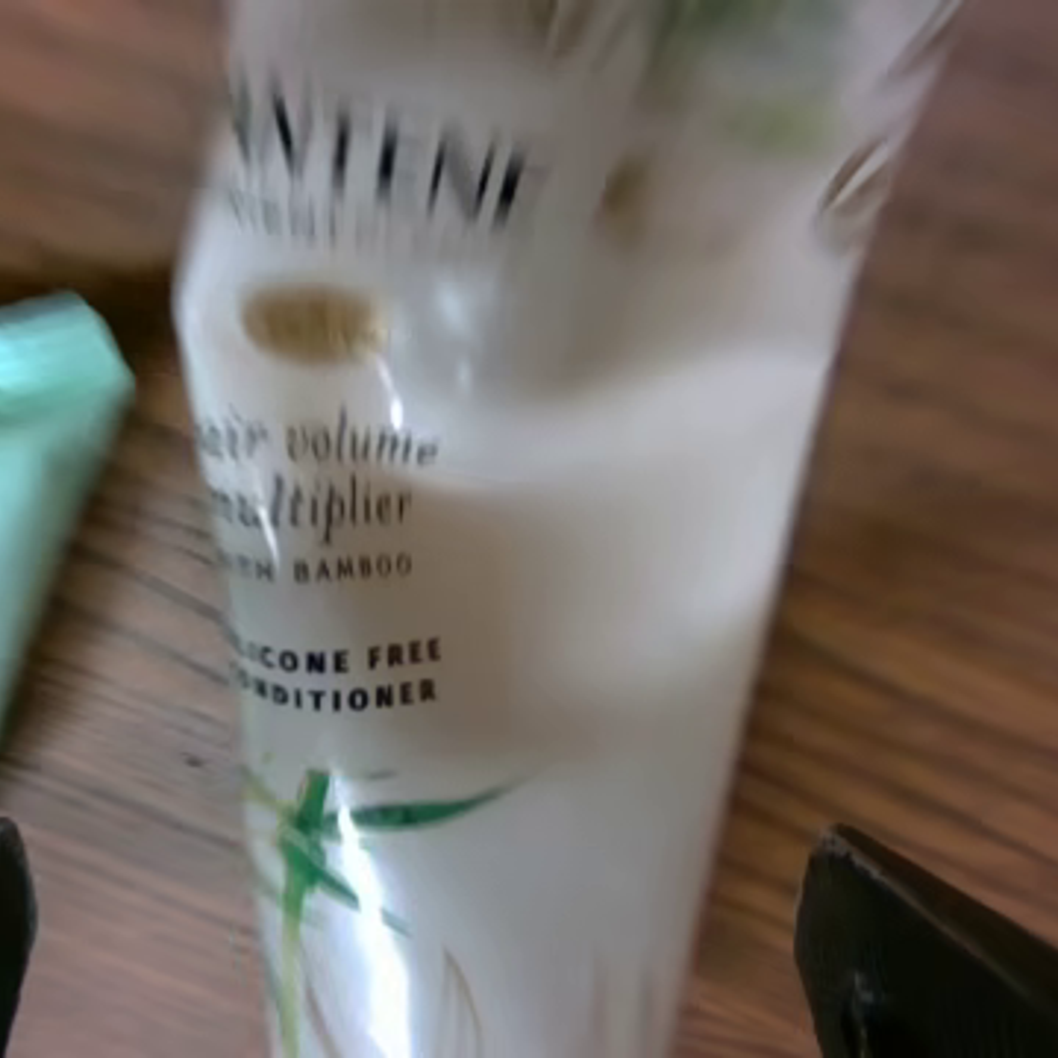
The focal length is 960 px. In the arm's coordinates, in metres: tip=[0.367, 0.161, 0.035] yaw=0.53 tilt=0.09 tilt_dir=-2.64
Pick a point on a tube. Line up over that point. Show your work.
Tube: pixel (477, 592)
Spot straight below the gripper: (426, 728)
Error right in the picture ~ 0.006 m
Error up in the picture ~ 0.018 m
Picture right, in the arm's axes = (cos(yaw), sin(yaw)) = (cos(0.53), sin(0.53)) = (0.863, 0.506)
Picture up, in the arm's axes = (-sin(yaw), cos(yaw)) = (-0.506, 0.863)
Move = error right * picture right + error up * picture up = 0.006 * (0.863, 0.506) + 0.018 * (-0.506, 0.863) = (-0.004, 0.019) m
New position = tip + move = (0.367, 0.161) + (-0.004, 0.019) = (0.363, 0.180) m
Length of the move = sqrt((-0.004)**2 + 0.019**2) = 0.019 m
Lined up before the move (within 0.02 m)? 0.019 < 0.02, so yes
